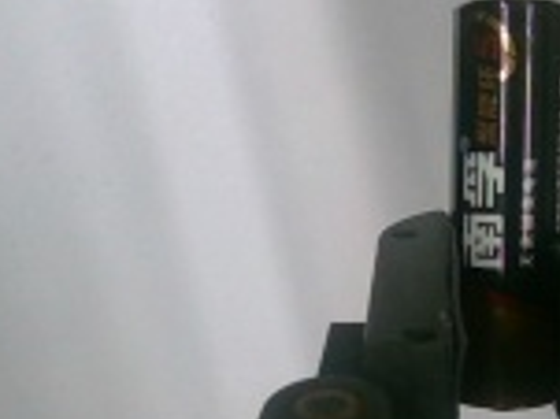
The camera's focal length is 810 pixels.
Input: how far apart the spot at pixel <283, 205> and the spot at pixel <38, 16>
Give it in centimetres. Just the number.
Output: 9.7
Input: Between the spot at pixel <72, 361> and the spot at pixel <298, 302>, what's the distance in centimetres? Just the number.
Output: 7.9
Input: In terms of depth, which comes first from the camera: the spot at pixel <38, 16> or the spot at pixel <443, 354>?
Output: spot at pixel <443, 354>
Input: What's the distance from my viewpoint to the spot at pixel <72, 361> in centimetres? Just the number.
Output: 28.9
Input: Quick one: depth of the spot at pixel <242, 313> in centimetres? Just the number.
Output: 28.3
